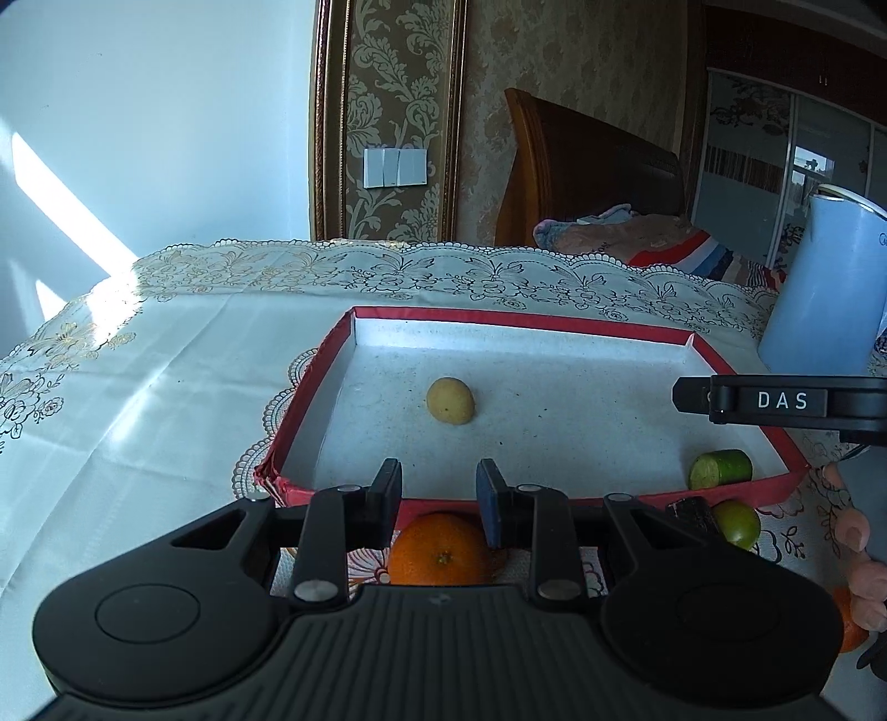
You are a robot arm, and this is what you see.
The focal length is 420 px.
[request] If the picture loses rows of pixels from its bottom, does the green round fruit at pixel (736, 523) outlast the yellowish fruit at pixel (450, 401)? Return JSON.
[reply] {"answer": "no"}
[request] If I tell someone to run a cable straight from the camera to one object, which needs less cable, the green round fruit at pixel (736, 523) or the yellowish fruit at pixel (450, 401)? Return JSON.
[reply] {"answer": "the green round fruit"}
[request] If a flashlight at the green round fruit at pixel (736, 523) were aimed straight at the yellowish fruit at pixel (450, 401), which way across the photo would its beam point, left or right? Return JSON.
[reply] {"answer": "left"}
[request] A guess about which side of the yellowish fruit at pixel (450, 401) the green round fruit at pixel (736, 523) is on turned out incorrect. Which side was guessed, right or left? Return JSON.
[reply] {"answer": "left"}
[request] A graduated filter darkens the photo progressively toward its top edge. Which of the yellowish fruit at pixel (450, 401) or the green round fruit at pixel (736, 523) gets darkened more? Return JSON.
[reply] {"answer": "the yellowish fruit"}
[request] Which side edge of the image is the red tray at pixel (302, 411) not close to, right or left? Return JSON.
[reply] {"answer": "right"}
